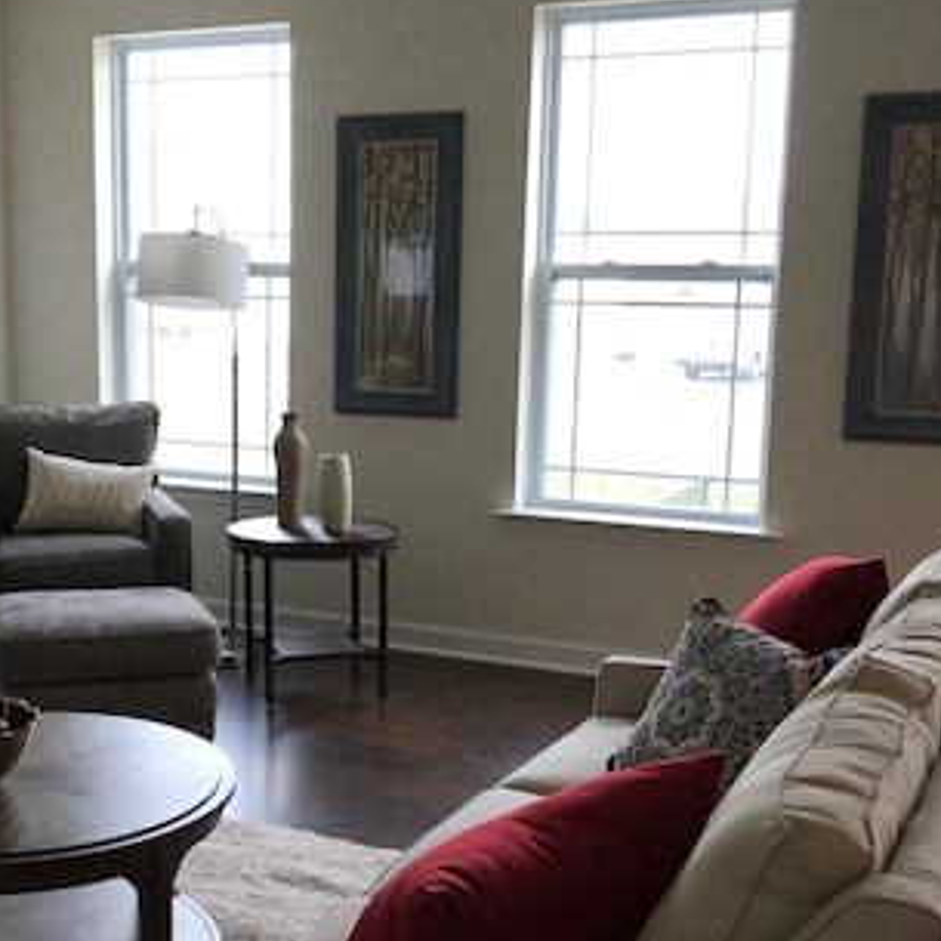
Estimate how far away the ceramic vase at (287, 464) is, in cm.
511.7
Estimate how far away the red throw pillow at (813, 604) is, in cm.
294.1
